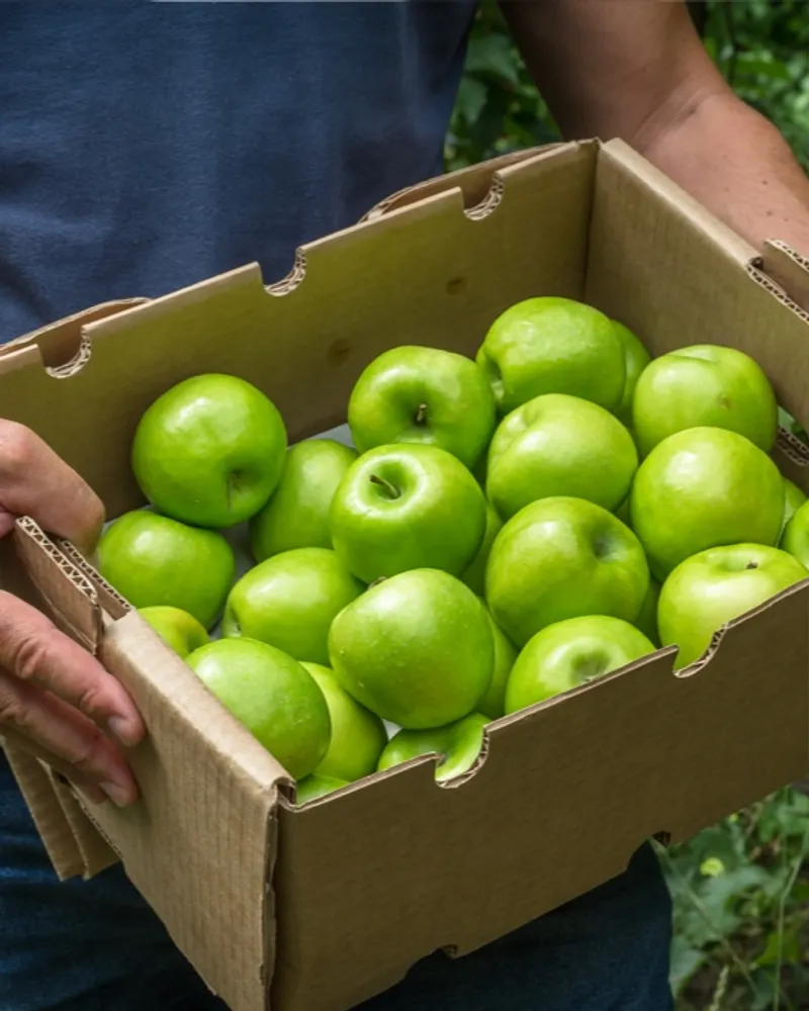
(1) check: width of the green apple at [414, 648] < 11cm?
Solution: yes
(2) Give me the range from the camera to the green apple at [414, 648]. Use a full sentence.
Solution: The green apple at [414, 648] has a depth from the camera of 100.3cm.
